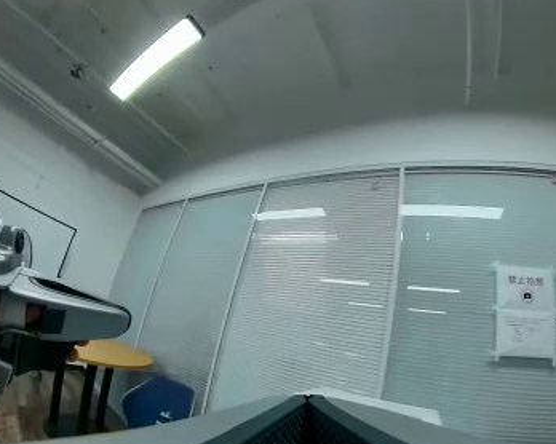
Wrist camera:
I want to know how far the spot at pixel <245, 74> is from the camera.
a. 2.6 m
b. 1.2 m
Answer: a
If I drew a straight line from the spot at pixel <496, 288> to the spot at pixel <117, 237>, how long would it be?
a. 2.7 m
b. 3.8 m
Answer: b
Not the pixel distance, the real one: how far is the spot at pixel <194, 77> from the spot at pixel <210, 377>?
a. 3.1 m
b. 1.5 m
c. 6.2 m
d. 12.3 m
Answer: a
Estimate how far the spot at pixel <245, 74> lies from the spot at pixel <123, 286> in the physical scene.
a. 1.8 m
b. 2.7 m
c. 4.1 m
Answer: b
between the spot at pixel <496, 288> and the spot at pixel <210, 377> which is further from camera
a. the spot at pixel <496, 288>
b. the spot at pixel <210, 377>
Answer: b
